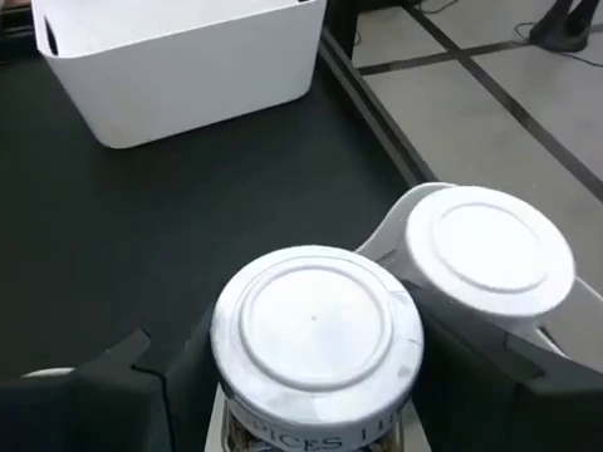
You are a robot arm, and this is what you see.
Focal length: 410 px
How much farther the surface at (598, 103) is than the white-lidded jar near (317, 333) from the camera: 1651mm.
The 3D distance between the white-lidded jar near (317, 333) and the surface at (396, 308) comes to 19mm.
Seen from the camera, the surface at (479, 329) lies at a depth of 78mm.
Between the surface at (367, 128) and the surface at (396, 308), the one that lies farther from the camera is the surface at (367, 128).
The real-world distance between the surface at (367, 128) and the surface at (238, 265) is approximately 142mm.
The photo places the surface at (1, 255) at a depth of 246mm.
